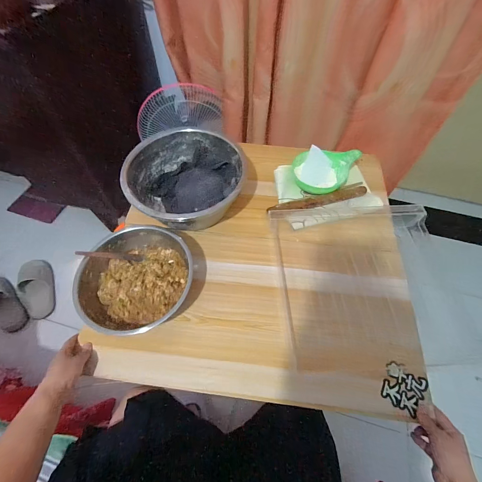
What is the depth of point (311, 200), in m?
0.674
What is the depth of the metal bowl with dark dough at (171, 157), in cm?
66.2
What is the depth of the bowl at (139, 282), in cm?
55.9
